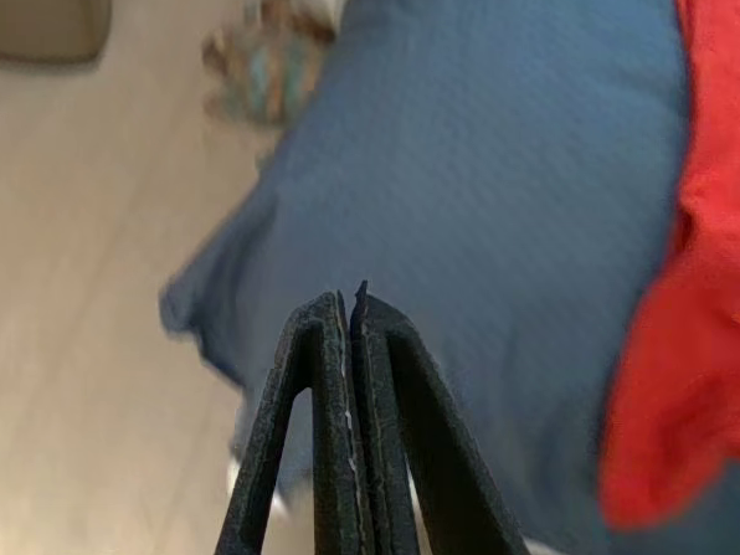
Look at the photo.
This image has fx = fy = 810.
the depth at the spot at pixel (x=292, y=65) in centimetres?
approximately 130.4cm
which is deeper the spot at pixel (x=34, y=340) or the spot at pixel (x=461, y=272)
the spot at pixel (x=34, y=340)
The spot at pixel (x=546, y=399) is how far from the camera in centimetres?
approximately 42.6cm
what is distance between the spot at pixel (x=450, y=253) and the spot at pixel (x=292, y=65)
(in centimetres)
approximately 96.1cm
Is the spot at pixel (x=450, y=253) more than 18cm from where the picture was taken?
yes
